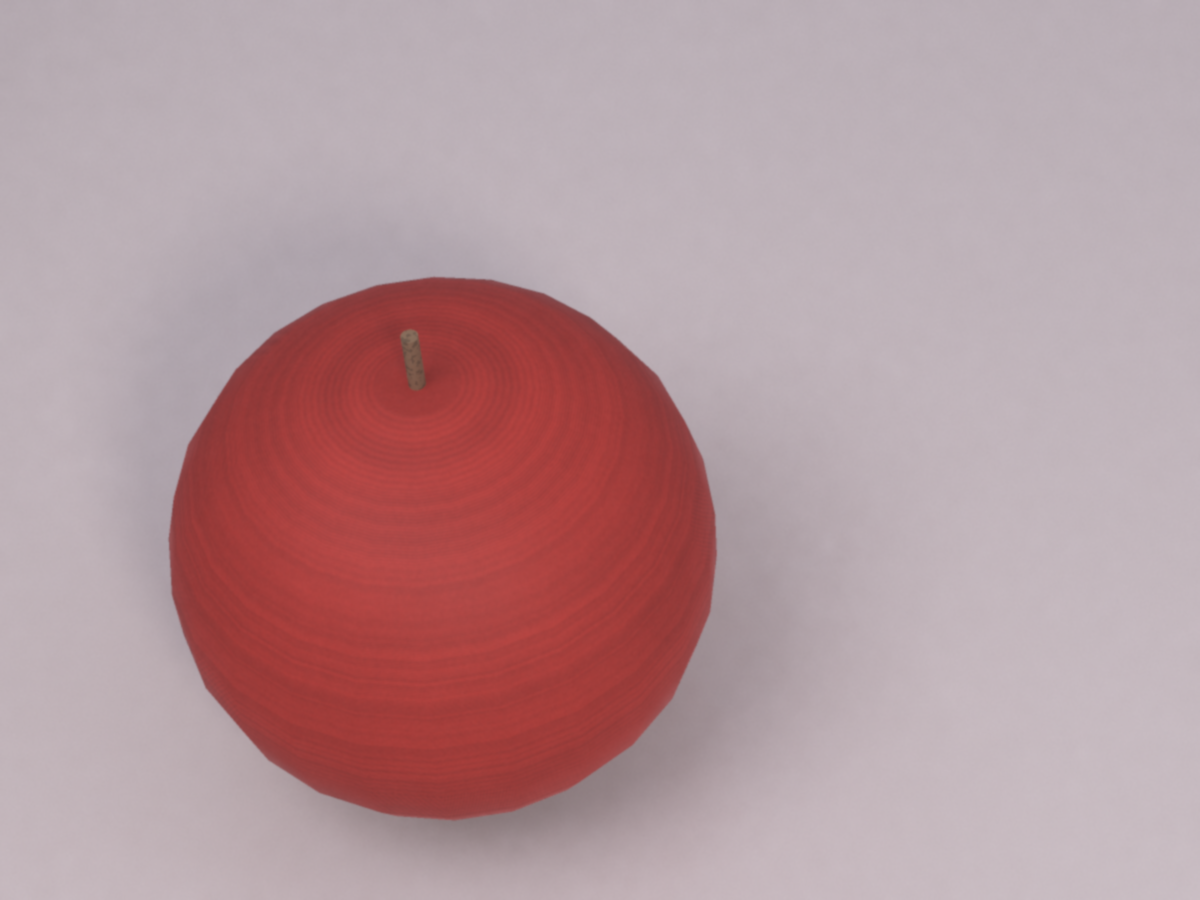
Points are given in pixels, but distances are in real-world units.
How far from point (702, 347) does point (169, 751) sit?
0.121 metres

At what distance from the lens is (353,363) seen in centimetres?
40.3

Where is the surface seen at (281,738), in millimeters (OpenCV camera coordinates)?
(-46, 42, 407)

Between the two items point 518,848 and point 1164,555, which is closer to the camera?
point 518,848

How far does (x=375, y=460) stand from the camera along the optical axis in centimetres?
39.3

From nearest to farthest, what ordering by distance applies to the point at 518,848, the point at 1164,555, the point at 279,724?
the point at 279,724
the point at 518,848
the point at 1164,555

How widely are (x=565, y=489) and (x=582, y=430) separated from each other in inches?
0.40

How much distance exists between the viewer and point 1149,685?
451 mm

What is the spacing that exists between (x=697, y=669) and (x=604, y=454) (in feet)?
0.231

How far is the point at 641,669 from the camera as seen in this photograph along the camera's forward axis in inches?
15.94

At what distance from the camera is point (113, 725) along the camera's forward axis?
1.502 ft

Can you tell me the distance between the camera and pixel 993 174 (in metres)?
0.525

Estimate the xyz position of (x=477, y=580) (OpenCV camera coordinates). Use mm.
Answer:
(-17, 18, 388)

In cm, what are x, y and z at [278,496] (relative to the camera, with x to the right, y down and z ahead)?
(-4.5, 0.7, 39.5)

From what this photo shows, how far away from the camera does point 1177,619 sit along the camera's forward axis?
459 millimetres

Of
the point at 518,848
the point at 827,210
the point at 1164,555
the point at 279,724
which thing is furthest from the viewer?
the point at 827,210

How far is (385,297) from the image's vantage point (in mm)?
417

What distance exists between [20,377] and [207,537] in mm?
117

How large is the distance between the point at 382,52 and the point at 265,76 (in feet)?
0.077

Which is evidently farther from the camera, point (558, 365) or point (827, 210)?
point (827, 210)

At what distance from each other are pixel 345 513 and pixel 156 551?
98mm

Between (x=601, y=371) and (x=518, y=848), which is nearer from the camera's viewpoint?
(x=601, y=371)

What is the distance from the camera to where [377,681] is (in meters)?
0.392
